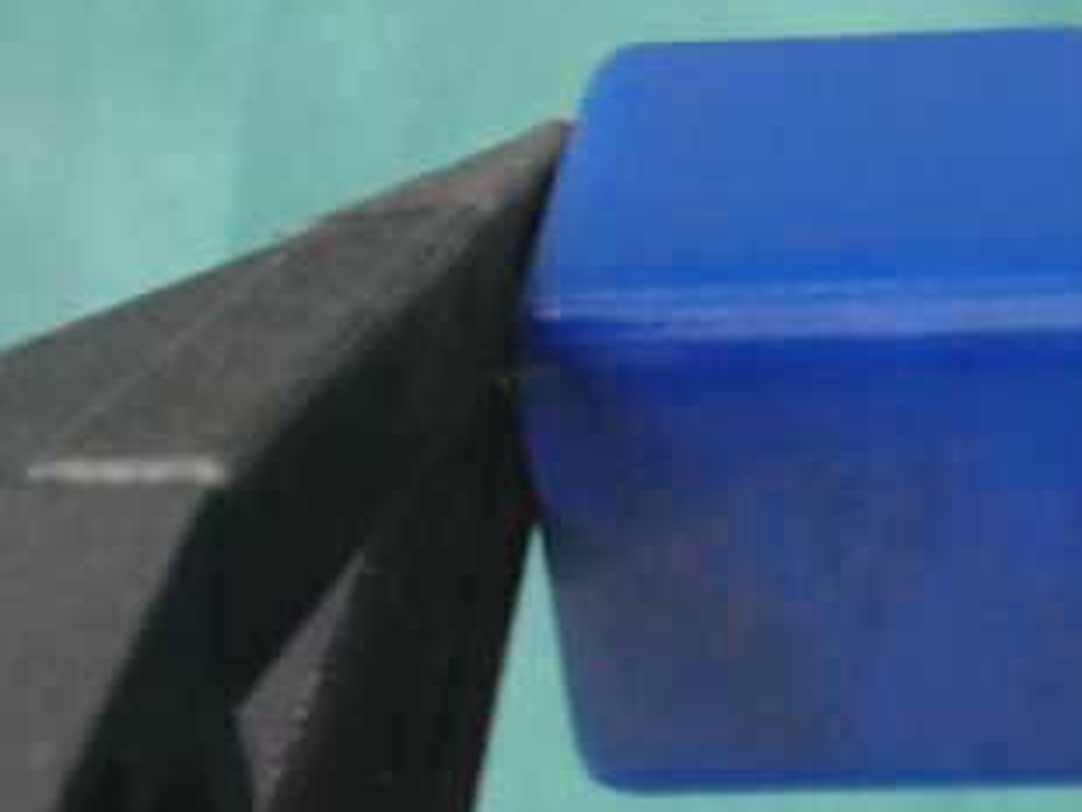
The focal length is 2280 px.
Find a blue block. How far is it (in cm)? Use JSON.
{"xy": [845, 295], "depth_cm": 12.1}
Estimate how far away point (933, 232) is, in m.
0.126
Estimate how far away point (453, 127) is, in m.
0.427
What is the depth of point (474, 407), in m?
0.122
